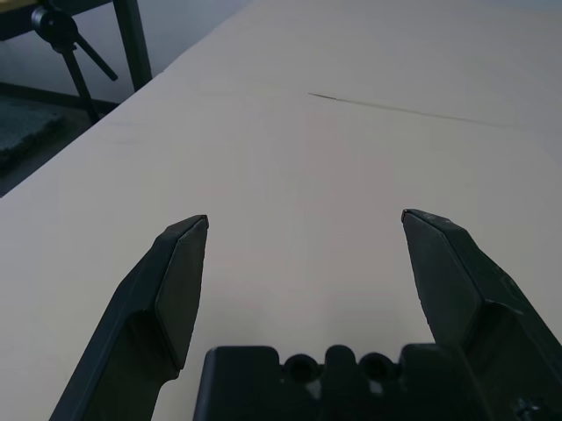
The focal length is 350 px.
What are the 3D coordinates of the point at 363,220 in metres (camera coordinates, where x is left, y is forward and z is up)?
(-0.061, 0.256, -0.006)

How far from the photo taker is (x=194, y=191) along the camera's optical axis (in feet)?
0.885

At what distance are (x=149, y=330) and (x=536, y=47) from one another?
0.707 meters

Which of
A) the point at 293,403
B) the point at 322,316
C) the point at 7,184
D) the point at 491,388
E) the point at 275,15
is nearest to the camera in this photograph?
the point at 293,403

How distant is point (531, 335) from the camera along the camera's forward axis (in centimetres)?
6.6

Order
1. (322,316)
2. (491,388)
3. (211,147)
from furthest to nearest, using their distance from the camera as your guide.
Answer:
(211,147), (322,316), (491,388)

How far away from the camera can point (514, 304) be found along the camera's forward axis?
7.2 centimetres

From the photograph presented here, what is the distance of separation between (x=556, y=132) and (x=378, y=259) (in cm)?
28.6

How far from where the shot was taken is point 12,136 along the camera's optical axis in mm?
1548

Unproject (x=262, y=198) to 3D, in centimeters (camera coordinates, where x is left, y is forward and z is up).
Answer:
(1.4, 26.8, 1.0)

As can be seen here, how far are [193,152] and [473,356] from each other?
0.272 metres

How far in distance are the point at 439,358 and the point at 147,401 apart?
2.58 inches

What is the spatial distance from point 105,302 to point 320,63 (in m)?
0.402

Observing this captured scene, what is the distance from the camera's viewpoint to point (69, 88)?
5.844 feet

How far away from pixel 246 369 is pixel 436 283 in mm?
62

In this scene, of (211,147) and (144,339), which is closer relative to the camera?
(144,339)

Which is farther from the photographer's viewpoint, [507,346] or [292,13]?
[292,13]

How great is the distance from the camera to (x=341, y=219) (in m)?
0.256

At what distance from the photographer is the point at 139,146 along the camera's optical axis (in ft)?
1.013

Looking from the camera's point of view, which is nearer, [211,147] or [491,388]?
[491,388]

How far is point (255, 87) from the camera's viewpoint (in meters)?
0.407

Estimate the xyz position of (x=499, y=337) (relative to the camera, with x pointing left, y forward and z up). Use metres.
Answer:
(-0.047, 0.074, -0.027)

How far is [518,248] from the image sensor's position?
0.242 m
